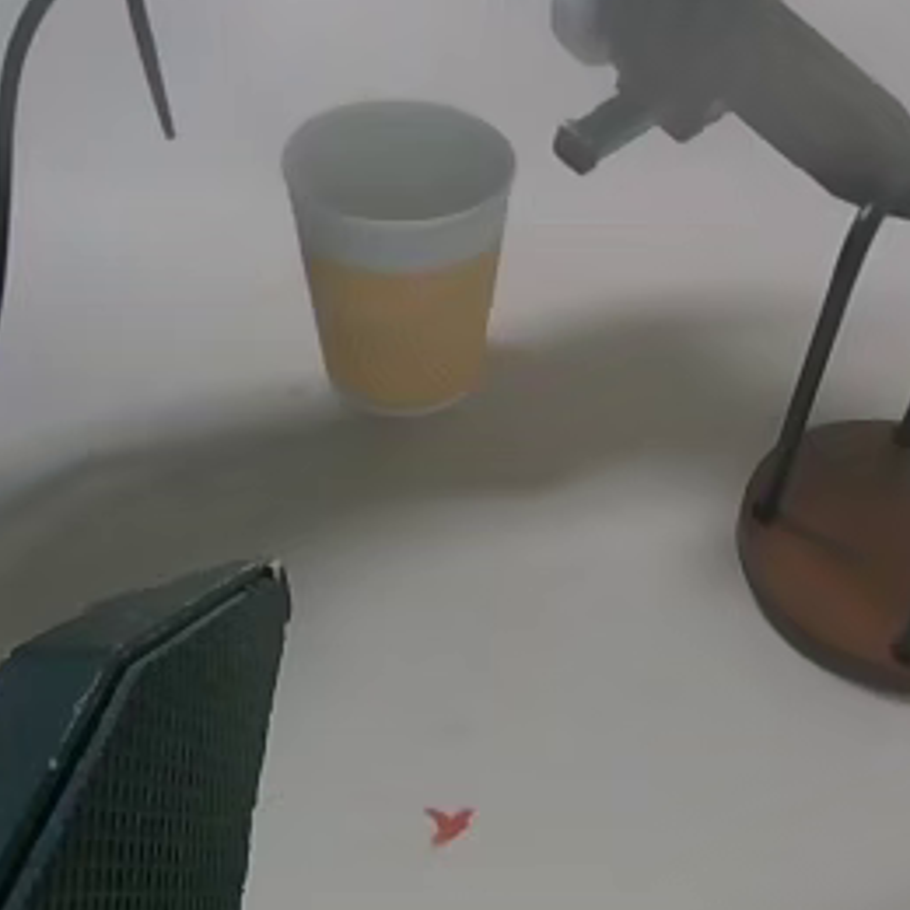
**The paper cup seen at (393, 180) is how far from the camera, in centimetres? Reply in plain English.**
The z-distance from the camera to the paper cup seen at (393, 180) is 45.4 centimetres.

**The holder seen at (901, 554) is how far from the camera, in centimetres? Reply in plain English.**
The z-distance from the camera to the holder seen at (901, 554) is 43.9 centimetres.

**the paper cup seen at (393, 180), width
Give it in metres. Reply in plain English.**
The real-world width of the paper cup seen at (393, 180) is close to 0.059 metres.

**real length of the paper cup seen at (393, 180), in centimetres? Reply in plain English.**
The estimated length of the paper cup seen at (393, 180) is 10.3 centimetres.

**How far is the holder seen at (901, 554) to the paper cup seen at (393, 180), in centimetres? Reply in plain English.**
The estimated distance from the paper cup seen at (393, 180) to the holder seen at (901, 554) is 20.4 centimetres.

